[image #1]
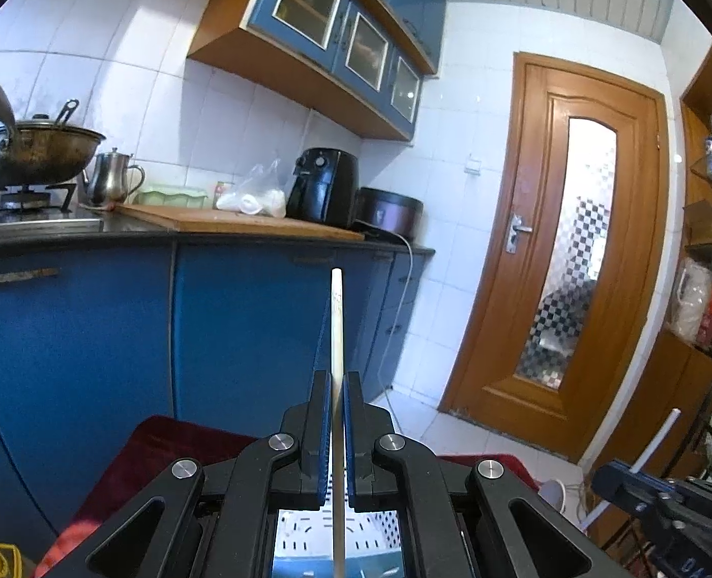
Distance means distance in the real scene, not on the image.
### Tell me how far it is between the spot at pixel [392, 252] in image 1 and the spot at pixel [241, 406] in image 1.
750 mm.

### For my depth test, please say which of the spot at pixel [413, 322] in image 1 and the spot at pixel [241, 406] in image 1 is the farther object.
The spot at pixel [413, 322] in image 1.

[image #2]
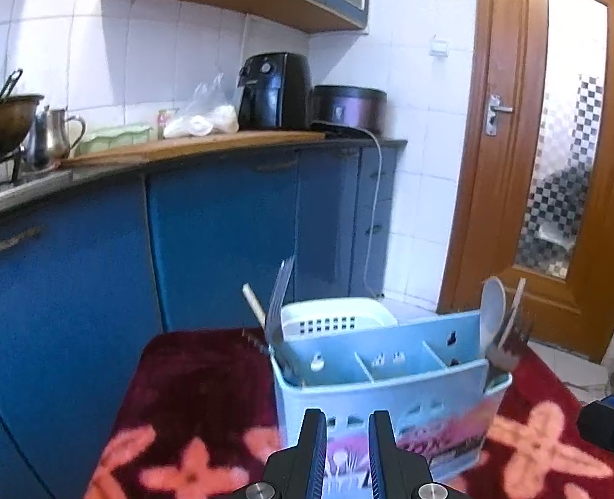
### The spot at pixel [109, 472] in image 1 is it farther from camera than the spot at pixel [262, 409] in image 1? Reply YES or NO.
NO.

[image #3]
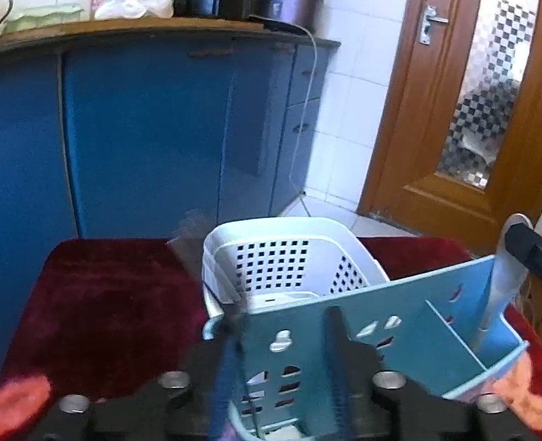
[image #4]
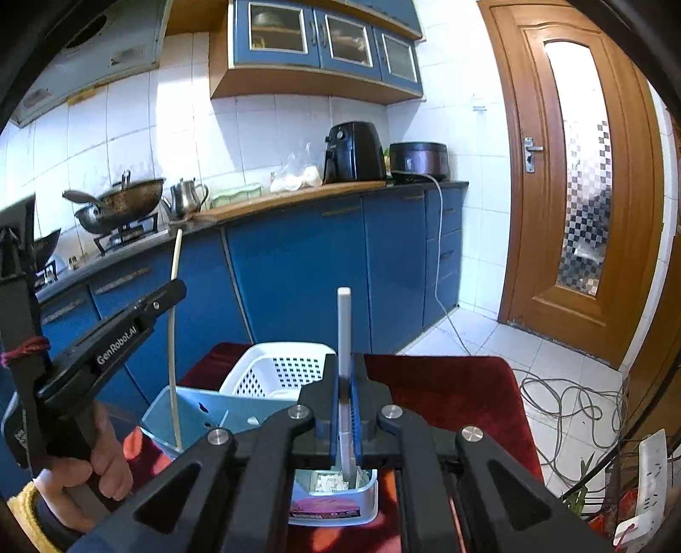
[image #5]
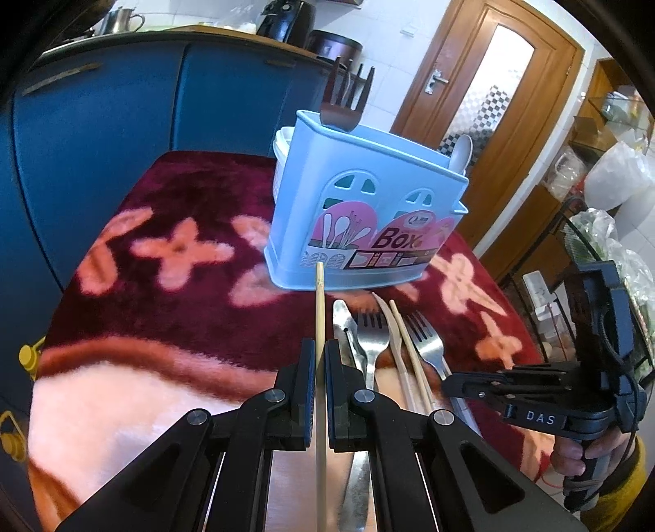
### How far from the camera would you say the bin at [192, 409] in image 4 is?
204 mm.

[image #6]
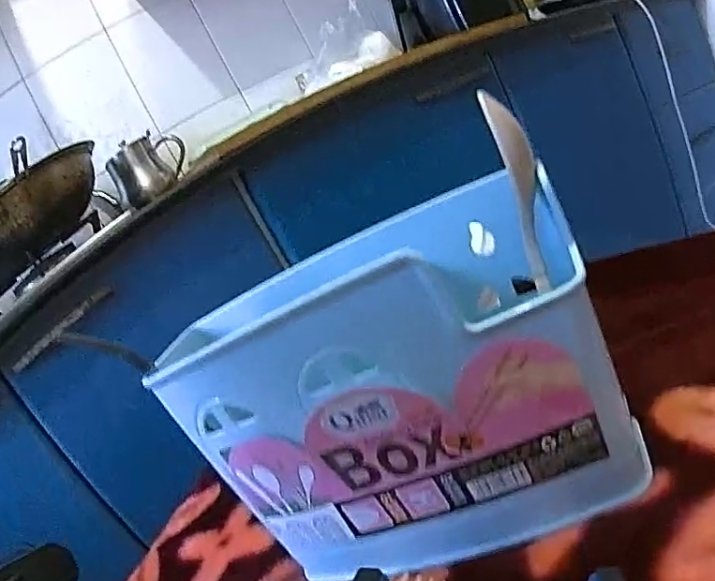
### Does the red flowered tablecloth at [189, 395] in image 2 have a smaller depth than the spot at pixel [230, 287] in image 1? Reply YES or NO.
YES.

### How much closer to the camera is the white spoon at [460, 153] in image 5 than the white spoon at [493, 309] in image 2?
59 mm.

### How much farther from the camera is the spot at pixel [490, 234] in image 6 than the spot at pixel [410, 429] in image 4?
175 mm.

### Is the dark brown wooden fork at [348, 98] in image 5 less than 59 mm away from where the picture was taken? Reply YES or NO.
NO.

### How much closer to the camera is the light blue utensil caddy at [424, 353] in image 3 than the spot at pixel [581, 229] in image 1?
955 mm.

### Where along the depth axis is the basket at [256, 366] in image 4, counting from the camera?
334 mm.

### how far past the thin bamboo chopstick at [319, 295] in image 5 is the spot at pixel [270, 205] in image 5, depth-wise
167 mm.

